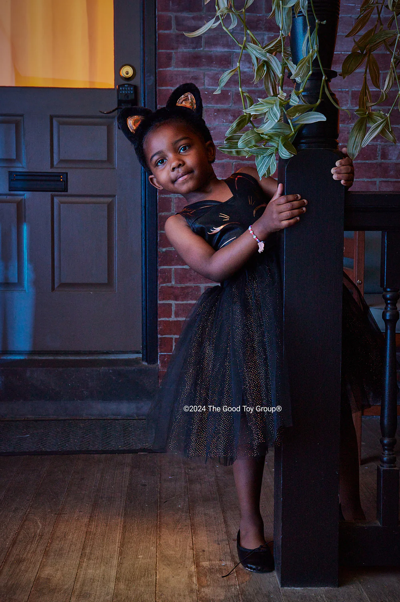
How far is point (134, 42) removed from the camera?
259cm

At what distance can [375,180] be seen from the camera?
261 cm

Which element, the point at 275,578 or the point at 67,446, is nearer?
the point at 275,578

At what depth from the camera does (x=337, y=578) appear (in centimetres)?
122

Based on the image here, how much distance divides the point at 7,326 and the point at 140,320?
66 centimetres

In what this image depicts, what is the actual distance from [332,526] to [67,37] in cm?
247

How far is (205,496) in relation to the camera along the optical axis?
1.74 metres

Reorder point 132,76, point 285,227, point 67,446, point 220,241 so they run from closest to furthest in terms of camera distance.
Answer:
1. point 285,227
2. point 220,241
3. point 67,446
4. point 132,76

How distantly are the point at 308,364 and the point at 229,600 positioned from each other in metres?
0.54

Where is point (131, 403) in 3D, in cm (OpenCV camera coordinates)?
(-33, 49, 261)

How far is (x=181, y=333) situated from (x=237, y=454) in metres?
0.40

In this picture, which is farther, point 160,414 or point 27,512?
point 27,512

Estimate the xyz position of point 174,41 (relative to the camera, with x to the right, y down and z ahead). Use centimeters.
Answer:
(-12, -117, 246)

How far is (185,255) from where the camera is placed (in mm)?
1404

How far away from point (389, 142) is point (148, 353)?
1.51m

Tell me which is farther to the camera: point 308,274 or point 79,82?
point 79,82

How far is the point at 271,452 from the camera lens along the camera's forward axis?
82.6 inches

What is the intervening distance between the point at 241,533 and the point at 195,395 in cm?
40

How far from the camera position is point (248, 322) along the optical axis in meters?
1.25

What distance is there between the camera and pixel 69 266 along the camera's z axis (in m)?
2.72

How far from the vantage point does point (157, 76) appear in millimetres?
2494

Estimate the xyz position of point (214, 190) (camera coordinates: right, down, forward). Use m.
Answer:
(0.04, -0.30, 1.47)

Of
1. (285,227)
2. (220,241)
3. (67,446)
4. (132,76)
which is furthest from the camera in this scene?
(132,76)
